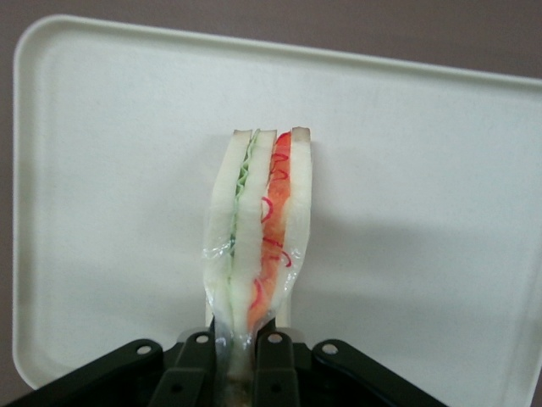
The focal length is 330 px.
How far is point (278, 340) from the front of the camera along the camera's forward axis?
0.117 meters

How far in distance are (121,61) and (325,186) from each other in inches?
6.29

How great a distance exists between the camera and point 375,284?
0.237 meters

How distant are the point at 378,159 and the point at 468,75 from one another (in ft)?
0.255

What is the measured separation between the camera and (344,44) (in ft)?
0.698

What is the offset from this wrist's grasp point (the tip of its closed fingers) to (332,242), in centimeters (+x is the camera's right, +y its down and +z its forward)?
(5.4, -2.8, 6.9)

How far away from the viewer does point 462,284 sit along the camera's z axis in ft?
0.774

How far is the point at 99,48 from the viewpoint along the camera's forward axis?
0.215m

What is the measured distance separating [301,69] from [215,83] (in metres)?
0.057

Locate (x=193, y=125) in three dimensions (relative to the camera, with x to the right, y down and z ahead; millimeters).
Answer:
(-54, -56, 222)

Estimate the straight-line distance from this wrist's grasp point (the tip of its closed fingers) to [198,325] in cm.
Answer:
9.7

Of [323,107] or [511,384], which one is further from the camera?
[511,384]

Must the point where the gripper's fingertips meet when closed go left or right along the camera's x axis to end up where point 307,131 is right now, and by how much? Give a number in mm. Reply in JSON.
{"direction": "right", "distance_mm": 30}

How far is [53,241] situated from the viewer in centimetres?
23.5

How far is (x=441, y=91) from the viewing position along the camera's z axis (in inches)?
8.50

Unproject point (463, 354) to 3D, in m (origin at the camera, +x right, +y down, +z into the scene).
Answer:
(0.142, 0.109, 0.244)

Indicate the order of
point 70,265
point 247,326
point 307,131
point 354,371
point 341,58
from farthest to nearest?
point 70,265
point 341,58
point 307,131
point 247,326
point 354,371

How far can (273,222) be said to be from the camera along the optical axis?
0.135 metres

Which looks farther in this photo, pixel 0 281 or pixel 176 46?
pixel 0 281

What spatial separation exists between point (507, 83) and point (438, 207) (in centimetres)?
9.1

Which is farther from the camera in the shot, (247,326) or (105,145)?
(105,145)

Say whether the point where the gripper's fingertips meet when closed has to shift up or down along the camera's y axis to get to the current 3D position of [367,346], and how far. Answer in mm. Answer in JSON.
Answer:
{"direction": "down", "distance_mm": 51}

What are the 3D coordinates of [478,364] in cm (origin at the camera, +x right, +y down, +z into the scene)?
(15.4, 11.7, 24.5)

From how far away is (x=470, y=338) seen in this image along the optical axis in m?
0.242

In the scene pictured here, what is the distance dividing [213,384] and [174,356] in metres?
0.020

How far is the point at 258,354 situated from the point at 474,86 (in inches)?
8.51

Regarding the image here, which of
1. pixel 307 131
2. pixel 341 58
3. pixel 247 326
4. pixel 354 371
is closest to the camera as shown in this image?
pixel 354 371
